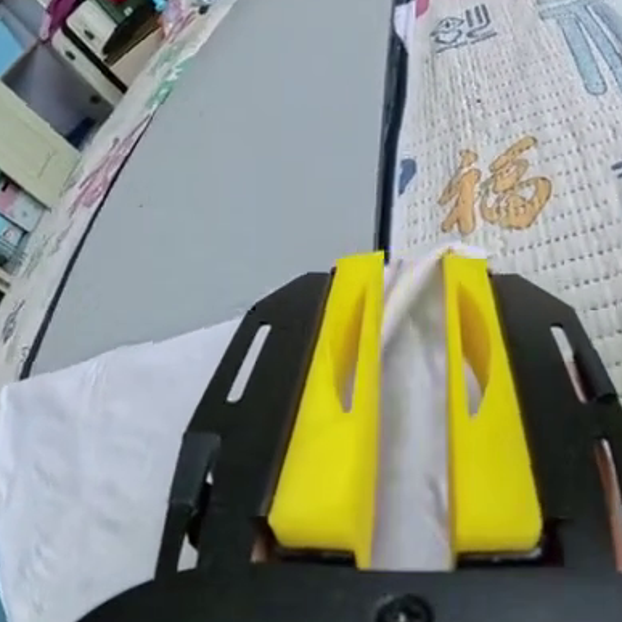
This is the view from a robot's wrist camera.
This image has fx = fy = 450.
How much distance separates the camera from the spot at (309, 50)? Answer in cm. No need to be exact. 68 centimeters.
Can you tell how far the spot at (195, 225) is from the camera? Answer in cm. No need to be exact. The camera is 58 centimeters from the spot at (195, 225).
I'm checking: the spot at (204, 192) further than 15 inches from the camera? Yes.
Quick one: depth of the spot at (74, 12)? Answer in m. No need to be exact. It's 2.46 meters away.
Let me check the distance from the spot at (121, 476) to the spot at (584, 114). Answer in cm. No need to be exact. ~55 centimeters
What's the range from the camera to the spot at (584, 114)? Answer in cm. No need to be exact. I'd say 32 centimeters.
